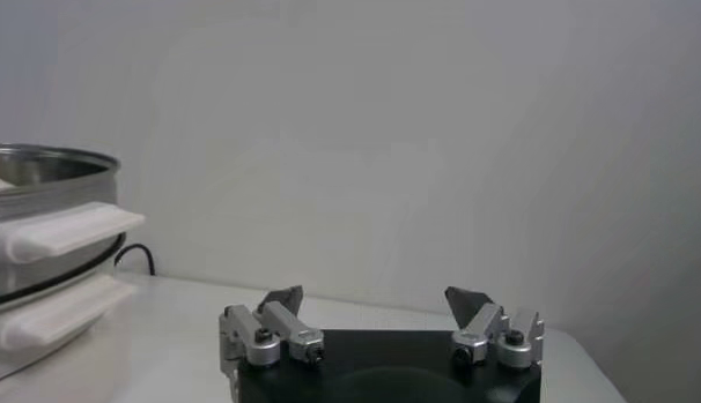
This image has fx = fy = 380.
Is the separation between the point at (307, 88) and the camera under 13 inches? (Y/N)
N.
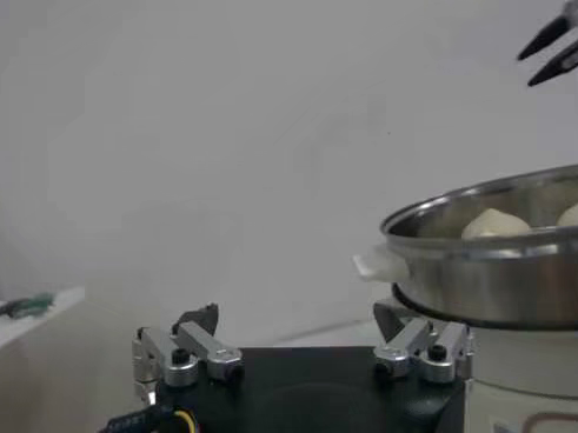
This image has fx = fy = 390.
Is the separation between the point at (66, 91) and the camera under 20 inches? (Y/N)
N.
